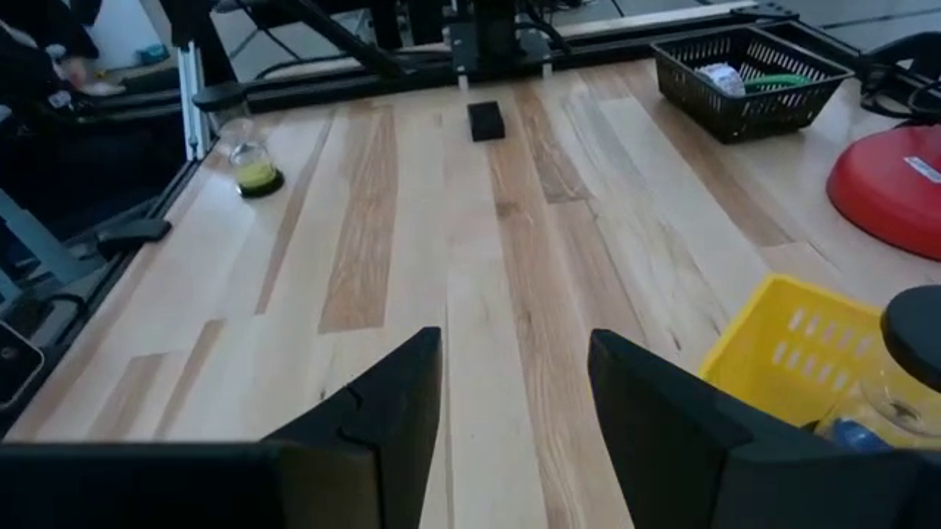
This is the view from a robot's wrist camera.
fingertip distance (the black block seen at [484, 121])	42.8 centimeters
